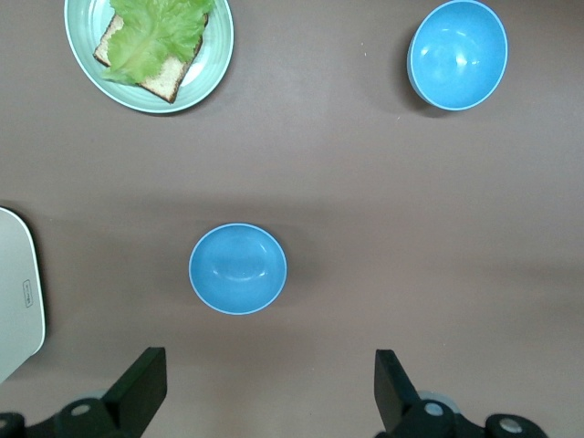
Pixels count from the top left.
<question>For this image, determine the depth of the spot at pixel column 550, row 387. Answer in centimeters.</question>
<answer>66.2 cm</answer>
<question>Give me the range from the camera to the spot at pixel column 365, row 108. Answer in centimeters.</question>
<answer>50.6 cm</answer>
<question>For this image, determine the depth of the spot at pixel column 433, row 95. Answer in centimeters.</question>
<answer>49.5 cm</answer>
<question>Check if the spot at pixel column 278, row 163 is closer to camera than the spot at pixel column 450, row 355.</question>
<answer>yes</answer>
<question>How far away from the viewer does the spot at pixel column 83, row 357 sit? Answer in centimeters.</question>
<answer>54.8 cm</answer>
<question>please estimate depth for the spot at pixel column 153, row 185
Answer in centimeters.</question>
<answer>49.9 cm</answer>
<question>What distance separates the spot at pixel column 550, row 387 from the spot at pixel column 365, row 108? Answer in centimeters.</question>
<answer>62.8 cm</answer>
